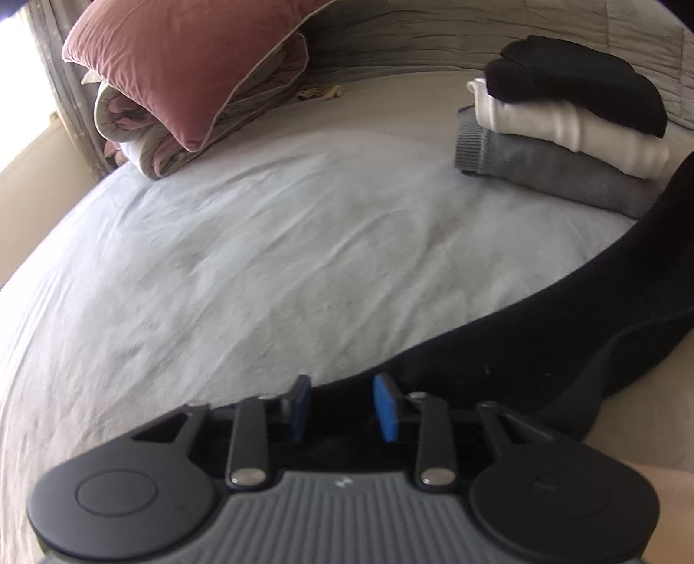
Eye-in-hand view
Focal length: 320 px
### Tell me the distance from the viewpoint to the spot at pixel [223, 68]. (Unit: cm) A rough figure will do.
38

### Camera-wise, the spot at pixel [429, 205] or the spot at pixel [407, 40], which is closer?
spot at pixel [429, 205]

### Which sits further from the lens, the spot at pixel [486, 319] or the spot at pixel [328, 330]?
spot at pixel [328, 330]

